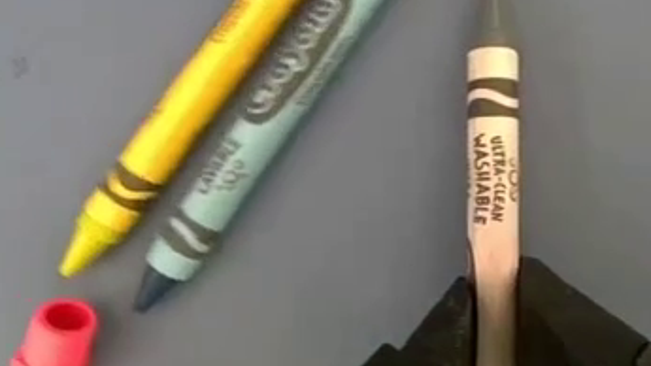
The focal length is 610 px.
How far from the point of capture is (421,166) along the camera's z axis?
97mm

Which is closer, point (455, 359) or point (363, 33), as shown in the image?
point (455, 359)

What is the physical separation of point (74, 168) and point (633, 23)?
94 mm

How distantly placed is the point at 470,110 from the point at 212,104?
0.137 feet

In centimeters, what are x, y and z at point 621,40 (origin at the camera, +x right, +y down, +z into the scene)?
(4.6, -2.2, 8.9)

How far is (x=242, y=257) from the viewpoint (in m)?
0.104

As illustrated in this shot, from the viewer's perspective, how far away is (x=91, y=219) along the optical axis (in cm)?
10.6

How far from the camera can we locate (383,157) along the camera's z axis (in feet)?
0.322

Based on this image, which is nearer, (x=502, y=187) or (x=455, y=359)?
(x=455, y=359)

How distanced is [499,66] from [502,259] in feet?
0.097

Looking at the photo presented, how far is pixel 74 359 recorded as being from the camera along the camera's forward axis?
109 millimetres

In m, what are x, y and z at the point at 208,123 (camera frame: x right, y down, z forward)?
(-0.019, -0.010, 0.106)

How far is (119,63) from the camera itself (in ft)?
0.350

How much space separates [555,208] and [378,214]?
0.028 metres

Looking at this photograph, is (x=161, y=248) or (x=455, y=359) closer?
(x=455, y=359)

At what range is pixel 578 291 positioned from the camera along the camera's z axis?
8.9 cm

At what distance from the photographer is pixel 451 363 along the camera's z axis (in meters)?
0.068

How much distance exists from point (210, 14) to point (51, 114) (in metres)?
0.032

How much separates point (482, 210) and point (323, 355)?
3.6 cm

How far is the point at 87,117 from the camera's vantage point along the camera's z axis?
108mm

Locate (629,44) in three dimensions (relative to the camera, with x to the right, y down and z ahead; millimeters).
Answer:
(47, -22, 89)
